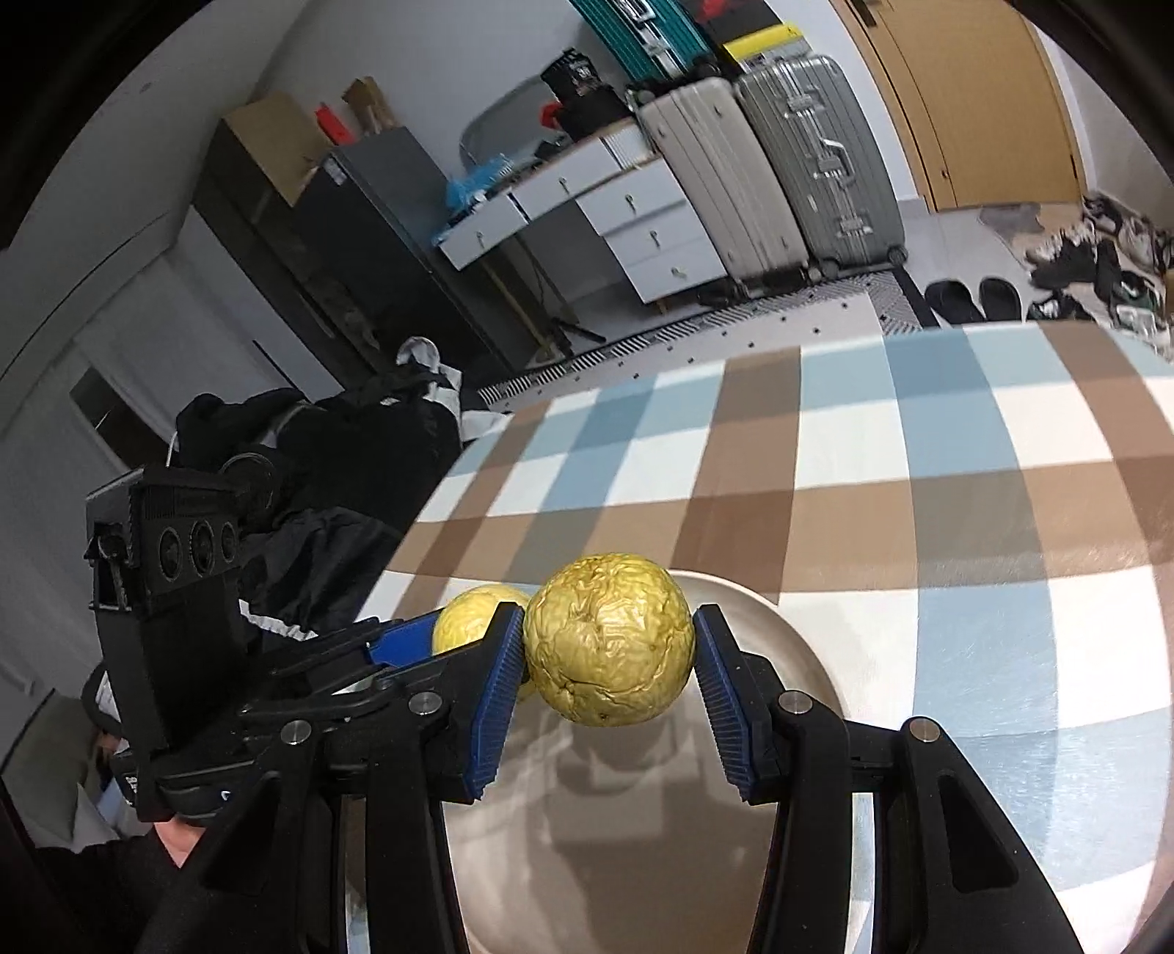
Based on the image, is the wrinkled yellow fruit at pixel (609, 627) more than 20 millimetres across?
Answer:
yes
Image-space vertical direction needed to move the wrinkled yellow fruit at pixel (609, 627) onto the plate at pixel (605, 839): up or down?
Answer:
down
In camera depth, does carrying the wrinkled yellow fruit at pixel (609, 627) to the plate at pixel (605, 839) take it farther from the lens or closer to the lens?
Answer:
farther
